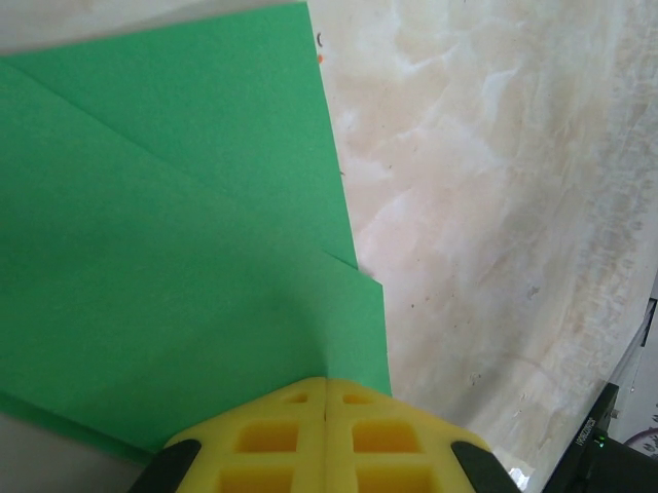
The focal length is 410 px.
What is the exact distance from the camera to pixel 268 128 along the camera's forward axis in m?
0.067

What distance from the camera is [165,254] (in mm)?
60

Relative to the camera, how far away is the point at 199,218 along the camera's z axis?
0.204 feet

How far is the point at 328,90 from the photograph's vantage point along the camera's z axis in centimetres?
7.4

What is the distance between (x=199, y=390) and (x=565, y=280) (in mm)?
214

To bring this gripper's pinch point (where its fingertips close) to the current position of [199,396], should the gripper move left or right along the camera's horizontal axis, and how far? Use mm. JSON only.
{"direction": "left", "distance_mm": 22}

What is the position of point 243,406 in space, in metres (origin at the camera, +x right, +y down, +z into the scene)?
(-0.015, 0.029, 0.076)

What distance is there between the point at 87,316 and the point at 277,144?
39mm

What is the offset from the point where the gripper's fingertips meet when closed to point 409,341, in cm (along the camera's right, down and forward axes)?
(2.5, -0.8, 2.4)

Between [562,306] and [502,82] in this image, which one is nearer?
[502,82]

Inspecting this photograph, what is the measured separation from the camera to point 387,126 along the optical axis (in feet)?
0.287

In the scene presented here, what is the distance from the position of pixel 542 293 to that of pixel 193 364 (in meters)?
0.180

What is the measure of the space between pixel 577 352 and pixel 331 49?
0.996 feet

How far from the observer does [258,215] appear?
69 millimetres

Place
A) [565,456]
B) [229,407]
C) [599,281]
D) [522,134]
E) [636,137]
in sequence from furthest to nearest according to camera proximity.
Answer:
[565,456], [599,281], [636,137], [522,134], [229,407]

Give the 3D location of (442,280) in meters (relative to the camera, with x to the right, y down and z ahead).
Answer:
(0.036, 0.009, 0.122)

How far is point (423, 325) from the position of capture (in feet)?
0.396

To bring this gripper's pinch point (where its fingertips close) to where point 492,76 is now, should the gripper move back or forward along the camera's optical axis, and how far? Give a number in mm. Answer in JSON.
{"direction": "forward", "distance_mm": 19}

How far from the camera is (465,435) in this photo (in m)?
0.066

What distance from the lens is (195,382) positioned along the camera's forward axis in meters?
0.069

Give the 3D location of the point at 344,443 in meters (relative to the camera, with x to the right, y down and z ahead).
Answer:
(0.004, 0.030, 0.063)

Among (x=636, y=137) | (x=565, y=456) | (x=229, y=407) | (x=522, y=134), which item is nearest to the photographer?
(x=229, y=407)

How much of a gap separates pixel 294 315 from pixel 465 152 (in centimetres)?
6.9

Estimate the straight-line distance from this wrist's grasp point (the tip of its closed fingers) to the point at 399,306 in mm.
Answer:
31

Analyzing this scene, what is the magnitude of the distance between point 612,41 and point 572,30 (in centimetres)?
5.1

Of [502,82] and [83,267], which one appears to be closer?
[83,267]

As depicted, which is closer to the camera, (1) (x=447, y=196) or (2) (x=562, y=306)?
(1) (x=447, y=196)
